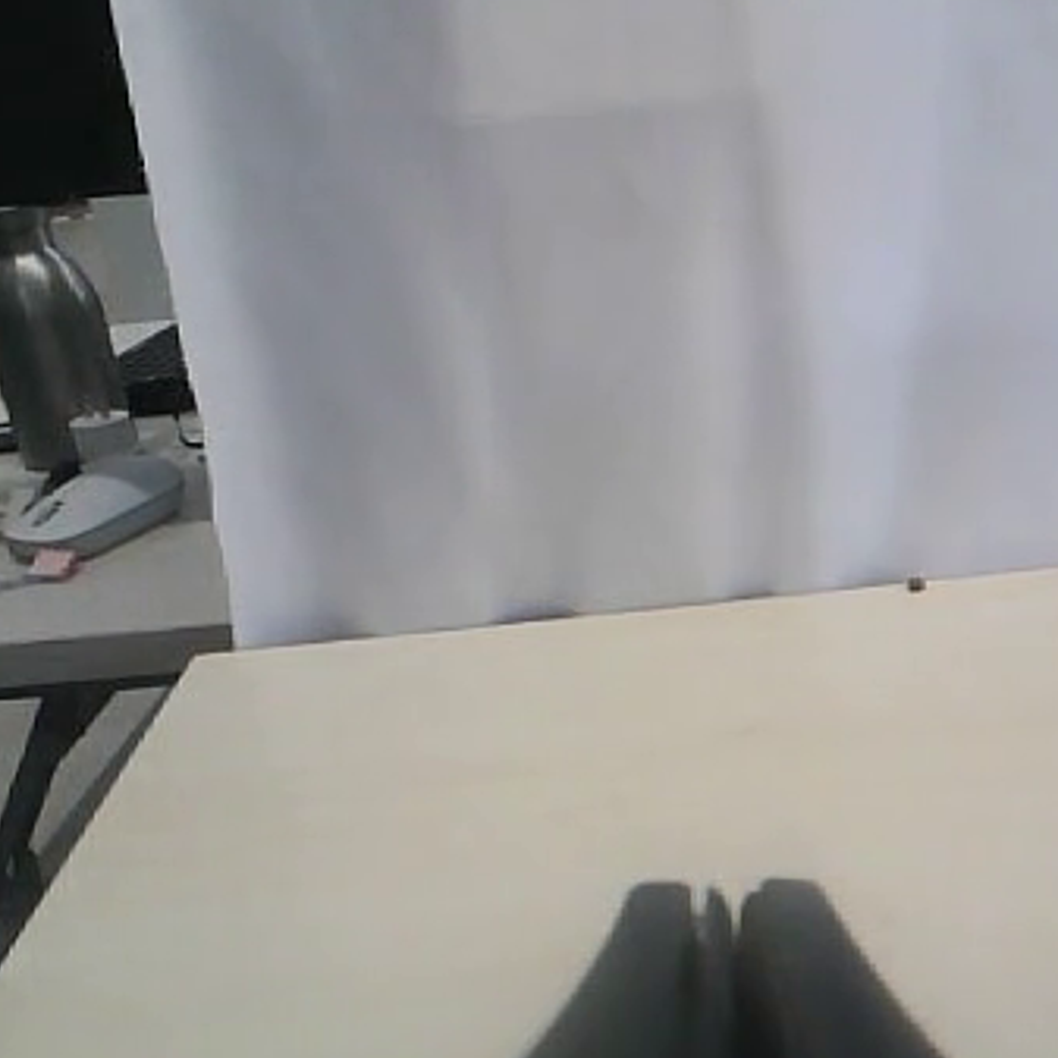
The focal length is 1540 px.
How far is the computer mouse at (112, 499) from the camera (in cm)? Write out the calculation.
Actual span ≈ 11.4 cm
Opposite edges: (13, 549), (176, 468)
Apparent span = √((176 - 13)² + (549 - 468)²) = 182 px
Distance from the camera = focal length × actual span / apparent span = 1540 × 11.4 / 182 = 96.5 cm
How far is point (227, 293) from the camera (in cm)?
61.8
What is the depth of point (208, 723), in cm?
63.7
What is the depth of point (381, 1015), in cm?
45.8
